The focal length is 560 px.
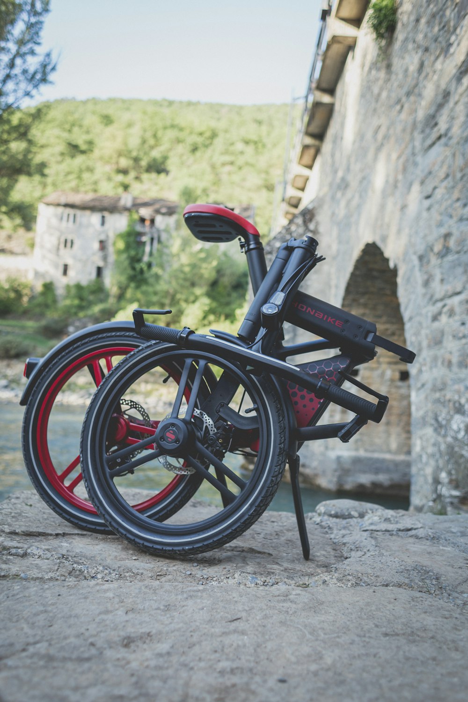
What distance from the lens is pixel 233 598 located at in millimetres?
1643

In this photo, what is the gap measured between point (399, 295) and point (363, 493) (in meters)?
5.24

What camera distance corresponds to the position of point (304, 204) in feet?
54.2

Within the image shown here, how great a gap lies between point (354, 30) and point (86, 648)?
960cm

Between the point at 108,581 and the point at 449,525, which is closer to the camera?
the point at 108,581

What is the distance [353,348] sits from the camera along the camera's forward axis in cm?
217

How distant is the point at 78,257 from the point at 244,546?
4371 cm

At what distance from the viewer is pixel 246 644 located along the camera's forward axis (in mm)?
1301

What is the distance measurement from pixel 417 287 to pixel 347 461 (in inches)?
209

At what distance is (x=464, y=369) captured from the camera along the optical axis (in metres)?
3.90

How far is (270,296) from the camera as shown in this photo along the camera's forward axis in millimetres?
2205

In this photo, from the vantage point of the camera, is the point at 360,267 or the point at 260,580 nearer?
the point at 260,580

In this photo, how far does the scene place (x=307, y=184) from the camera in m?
15.6

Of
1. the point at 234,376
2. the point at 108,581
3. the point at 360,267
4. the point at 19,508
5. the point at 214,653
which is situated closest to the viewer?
the point at 214,653

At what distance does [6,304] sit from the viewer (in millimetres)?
41531

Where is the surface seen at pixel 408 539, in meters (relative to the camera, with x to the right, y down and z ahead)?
(0.84, 0.90, 2.66)

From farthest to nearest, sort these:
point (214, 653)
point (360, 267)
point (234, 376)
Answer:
point (360, 267) → point (234, 376) → point (214, 653)

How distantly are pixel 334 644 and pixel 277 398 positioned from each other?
901 millimetres

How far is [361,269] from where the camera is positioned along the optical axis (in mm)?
8055

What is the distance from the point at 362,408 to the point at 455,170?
2891 mm

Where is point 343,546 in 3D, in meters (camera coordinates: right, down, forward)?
(0.50, 0.90, 2.56)

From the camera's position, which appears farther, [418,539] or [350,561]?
[418,539]

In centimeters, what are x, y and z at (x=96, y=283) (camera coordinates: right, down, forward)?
(-1040, -507, 4188)
